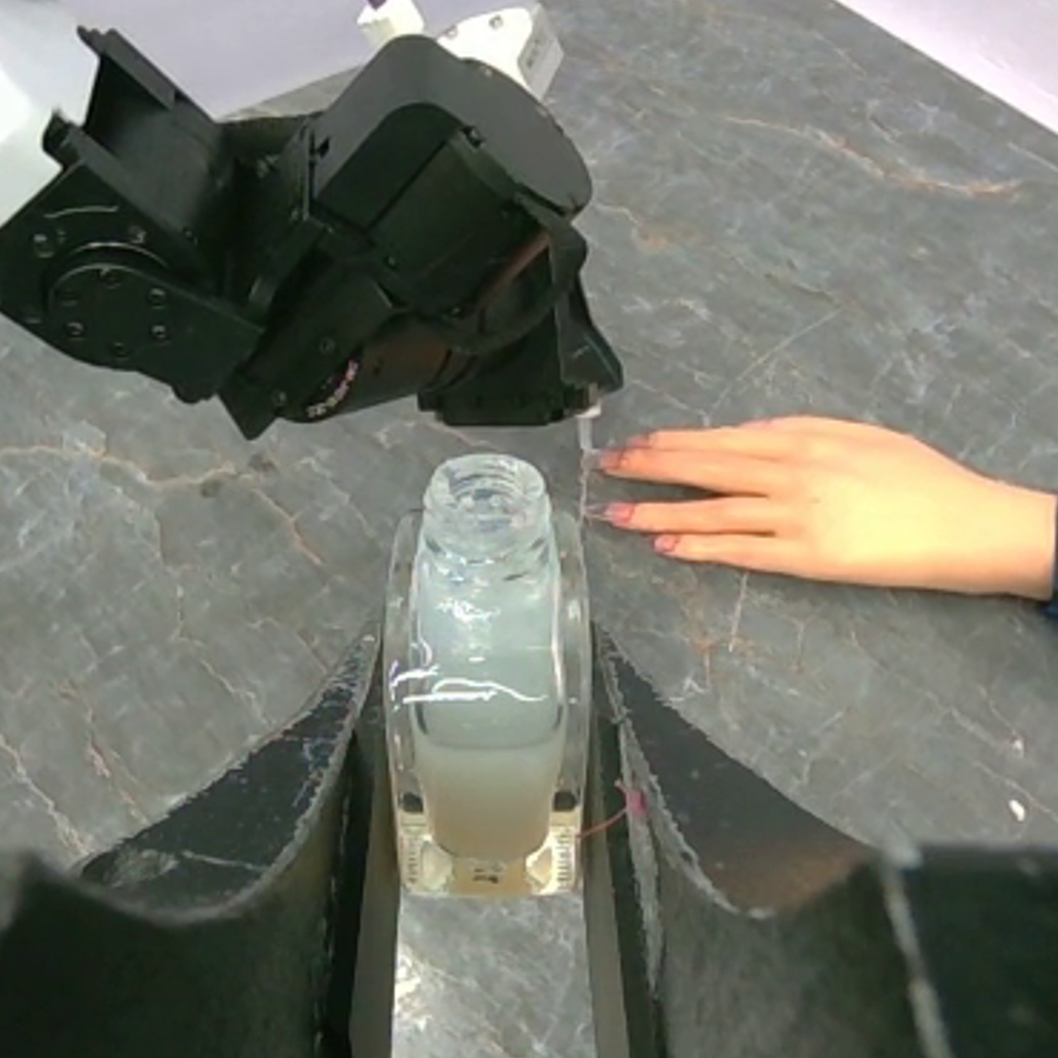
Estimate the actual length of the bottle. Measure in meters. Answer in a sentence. That's around 0.048 m.
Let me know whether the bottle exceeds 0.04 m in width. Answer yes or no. No.
